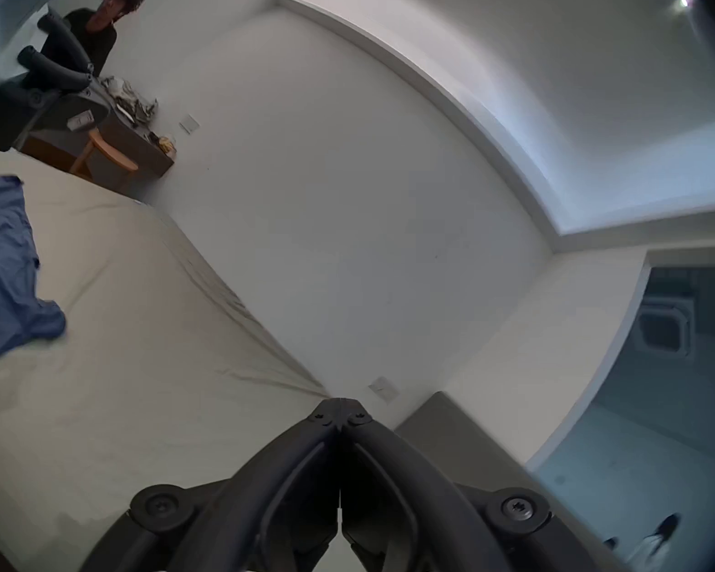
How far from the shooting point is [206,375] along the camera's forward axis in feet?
2.157

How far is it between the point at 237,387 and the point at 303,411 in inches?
14.12

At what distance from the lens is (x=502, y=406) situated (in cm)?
105.5

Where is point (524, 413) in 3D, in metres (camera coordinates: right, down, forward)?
(0.754, 0.558, 0.911)

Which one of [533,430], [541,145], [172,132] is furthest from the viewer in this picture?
[541,145]

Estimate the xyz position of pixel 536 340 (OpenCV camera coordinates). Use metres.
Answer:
(1.003, 0.295, 1.209)

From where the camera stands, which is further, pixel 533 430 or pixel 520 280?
pixel 520 280

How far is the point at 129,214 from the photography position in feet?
2.762

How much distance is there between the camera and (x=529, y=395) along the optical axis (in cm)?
96.5

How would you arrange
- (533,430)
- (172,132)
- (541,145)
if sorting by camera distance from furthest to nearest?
(541,145) → (172,132) → (533,430)

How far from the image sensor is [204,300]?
1.010 m

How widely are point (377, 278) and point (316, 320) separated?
1.392ft

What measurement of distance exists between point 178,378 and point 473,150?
202.3cm

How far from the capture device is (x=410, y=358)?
150.3cm

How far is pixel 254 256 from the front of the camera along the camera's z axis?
4.585ft

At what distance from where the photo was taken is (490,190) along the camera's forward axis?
156.3 centimetres

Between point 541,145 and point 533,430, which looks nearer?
point 533,430

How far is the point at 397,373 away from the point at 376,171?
4.009ft

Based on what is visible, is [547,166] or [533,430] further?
[547,166]

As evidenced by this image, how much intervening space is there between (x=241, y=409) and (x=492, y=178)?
193.4cm

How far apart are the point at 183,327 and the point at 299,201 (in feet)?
3.178

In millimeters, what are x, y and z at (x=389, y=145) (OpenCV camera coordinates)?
(208, -887, 1481)

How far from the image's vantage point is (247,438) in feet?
1.937
